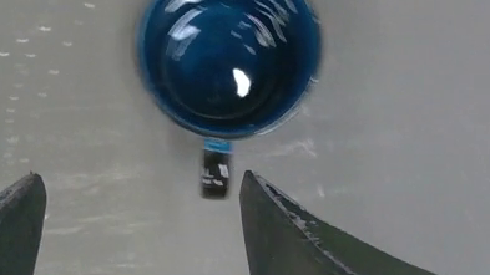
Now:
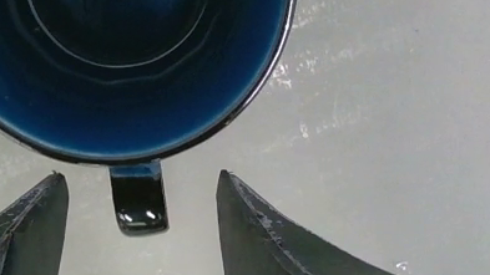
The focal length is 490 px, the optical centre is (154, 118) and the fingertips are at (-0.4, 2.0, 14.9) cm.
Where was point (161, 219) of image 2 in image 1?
[225, 186]
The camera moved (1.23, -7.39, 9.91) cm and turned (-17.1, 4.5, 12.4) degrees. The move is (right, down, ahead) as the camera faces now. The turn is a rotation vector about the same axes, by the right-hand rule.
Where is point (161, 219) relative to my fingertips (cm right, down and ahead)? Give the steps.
Same point in image 1: (225, 186)
Lens distortion: small
Without the rotation = (225, 186) rotated by (17.1, -4.5, -12.4) degrees = (183, 27)
Disparity in y = 27 − 219 = -192 px
Pixels from centre = 27 − 118 = -91 px
Depth = (focal length × move down − pixels from centre × move ahead) ÷ disparity = (490 × (-7.39) − (-91) × 9.91) ÷ (-192) = (-3621.1 − (-901.81)) ÷ (-192) = -2719.29 ÷ (-192) = 14.2 cm
Right of the camera = (x − centre x) × depth ÷ focal length = (161 − 154) × 14.2 ÷ 490 = 0.2 cm
Down from the camera = (y − centre y) × depth ÷ focal length = (219 − 118) × 14.2 ÷ 490 = 2.9 cm
Offset = (right, down, depth) − fingertips = (0.2, 2.9, 14.2) − (-0.4, 2.0, 14.9) = (0.6, 0.9, -0.7) cm
Between the fingers? yes
